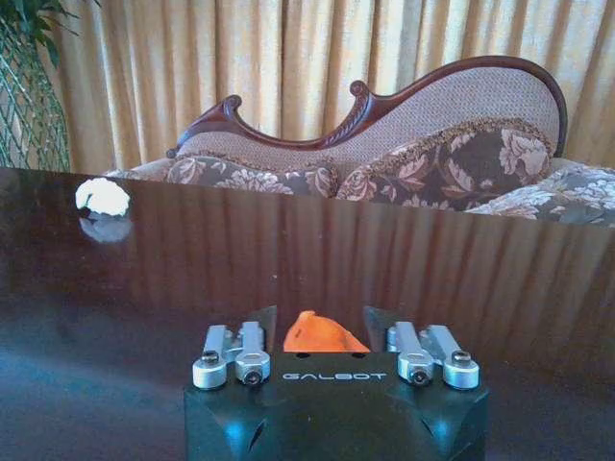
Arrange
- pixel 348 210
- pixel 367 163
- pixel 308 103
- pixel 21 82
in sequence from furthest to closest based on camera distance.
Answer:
pixel 308 103 > pixel 21 82 > pixel 367 163 > pixel 348 210

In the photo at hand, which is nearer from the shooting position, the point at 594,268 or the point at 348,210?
the point at 594,268

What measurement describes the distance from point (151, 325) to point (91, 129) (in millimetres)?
2694

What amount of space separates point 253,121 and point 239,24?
0.524 metres

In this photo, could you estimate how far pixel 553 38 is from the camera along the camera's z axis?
179.8 centimetres

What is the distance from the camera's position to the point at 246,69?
2158 mm

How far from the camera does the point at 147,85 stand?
2295mm

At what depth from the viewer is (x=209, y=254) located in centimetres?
34.2

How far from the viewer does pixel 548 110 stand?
55.20 inches

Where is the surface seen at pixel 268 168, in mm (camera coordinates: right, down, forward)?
(-145, -270, 1577)

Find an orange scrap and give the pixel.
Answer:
(322, 332)

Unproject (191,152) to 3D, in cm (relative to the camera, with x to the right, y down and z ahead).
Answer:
(-50.4, -36.6, 169.8)

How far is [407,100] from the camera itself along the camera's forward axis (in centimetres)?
153.3

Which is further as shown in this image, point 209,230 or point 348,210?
point 348,210

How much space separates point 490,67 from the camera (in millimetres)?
1418

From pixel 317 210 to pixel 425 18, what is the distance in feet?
6.147

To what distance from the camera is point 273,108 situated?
214.6 cm

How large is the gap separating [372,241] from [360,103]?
1.344 metres
